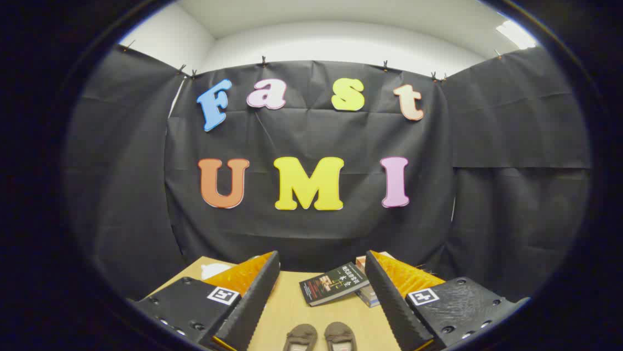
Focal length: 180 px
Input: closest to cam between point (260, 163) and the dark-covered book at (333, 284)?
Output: The dark-covered book at (333, 284)
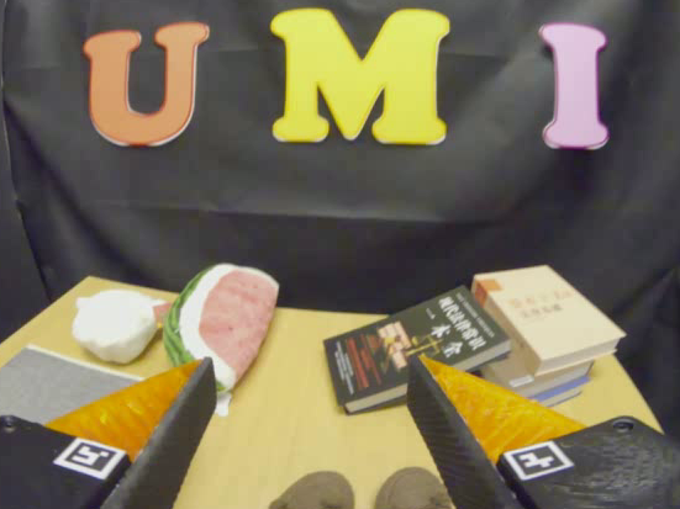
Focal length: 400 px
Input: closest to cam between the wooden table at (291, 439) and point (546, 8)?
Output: The wooden table at (291, 439)
